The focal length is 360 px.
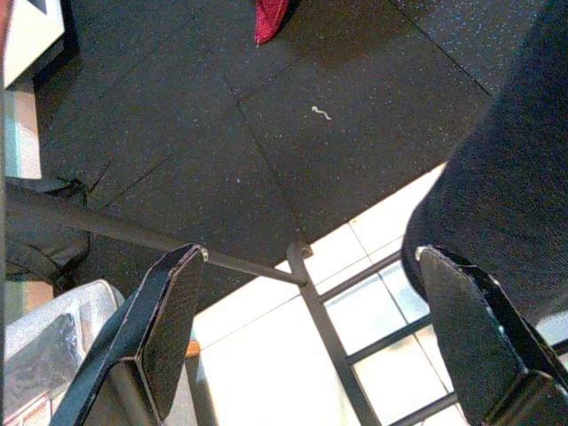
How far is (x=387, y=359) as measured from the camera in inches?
25.13

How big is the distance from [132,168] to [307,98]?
0.560 meters

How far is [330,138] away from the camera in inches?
32.27

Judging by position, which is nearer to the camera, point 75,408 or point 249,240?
point 75,408

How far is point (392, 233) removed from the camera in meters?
0.703

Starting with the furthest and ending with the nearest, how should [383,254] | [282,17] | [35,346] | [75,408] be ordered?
[282,17]
[383,254]
[35,346]
[75,408]

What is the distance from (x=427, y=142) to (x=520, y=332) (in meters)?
0.718

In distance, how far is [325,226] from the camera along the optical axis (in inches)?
30.16

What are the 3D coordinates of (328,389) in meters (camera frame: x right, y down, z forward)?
(0.076, 0.322, 0.653)

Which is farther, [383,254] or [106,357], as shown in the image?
[383,254]

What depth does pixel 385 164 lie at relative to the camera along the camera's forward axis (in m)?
0.752

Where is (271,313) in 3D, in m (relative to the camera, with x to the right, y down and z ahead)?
(-0.032, 0.211, 0.747)

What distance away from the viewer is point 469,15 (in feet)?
2.515

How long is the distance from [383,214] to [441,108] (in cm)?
24.6

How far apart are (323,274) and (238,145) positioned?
1.324 feet

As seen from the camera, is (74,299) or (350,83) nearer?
(74,299)

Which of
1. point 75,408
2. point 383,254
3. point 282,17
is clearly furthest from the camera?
point 282,17

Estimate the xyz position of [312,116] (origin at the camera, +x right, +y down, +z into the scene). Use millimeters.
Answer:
(61, -224, 856)

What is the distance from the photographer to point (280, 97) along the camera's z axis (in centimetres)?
91.6

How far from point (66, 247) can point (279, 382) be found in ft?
2.314

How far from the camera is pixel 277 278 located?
0.521 meters

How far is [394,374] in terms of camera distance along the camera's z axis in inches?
24.69

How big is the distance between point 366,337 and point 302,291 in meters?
0.147
